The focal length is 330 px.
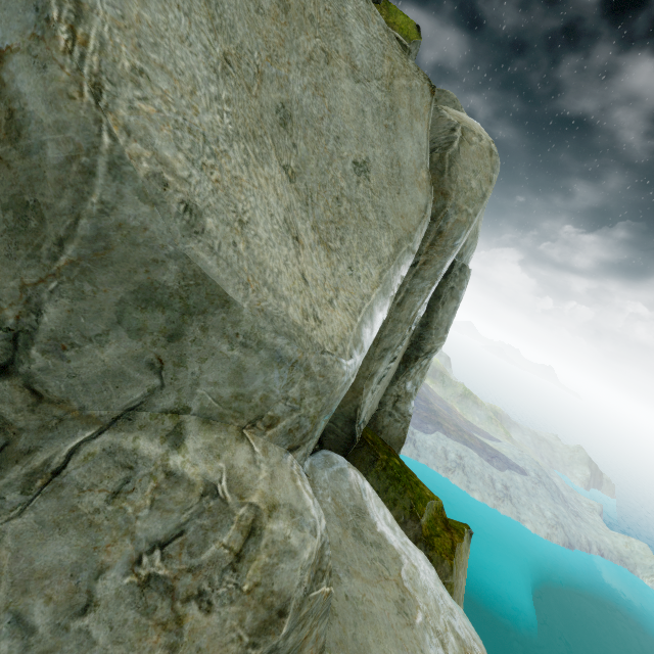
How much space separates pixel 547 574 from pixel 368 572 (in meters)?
56.7

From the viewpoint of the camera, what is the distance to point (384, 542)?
3.20 metres

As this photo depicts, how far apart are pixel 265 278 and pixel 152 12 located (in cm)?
102

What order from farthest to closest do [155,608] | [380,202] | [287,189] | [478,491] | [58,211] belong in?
1. [478,491]
2. [380,202]
3. [287,189]
4. [155,608]
5. [58,211]

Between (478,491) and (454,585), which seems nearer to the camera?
(454,585)

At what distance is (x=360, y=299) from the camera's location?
2.32m

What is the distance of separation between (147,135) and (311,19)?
193 centimetres

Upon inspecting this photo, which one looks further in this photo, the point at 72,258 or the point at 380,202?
the point at 380,202

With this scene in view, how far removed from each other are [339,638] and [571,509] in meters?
70.0

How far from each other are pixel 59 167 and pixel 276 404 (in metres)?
1.21

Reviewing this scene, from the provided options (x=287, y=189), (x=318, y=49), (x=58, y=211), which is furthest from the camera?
(x=318, y=49)

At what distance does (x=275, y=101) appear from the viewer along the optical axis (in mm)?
1962

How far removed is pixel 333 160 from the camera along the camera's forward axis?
2.46m

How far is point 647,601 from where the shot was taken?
4469cm

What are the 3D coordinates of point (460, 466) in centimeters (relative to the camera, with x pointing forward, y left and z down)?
(4741, -1933, 2022)

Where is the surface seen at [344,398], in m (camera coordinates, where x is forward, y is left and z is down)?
(6.29, -0.34, 1.37)

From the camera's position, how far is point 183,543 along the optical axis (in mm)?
1230

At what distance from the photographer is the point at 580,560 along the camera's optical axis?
4469cm

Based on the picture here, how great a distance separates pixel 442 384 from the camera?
7606cm

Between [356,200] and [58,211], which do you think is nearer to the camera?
[58,211]

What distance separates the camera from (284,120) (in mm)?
2020

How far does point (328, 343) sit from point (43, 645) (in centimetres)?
153

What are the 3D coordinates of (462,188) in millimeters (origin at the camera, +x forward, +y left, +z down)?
(5125, -2122, -2170)
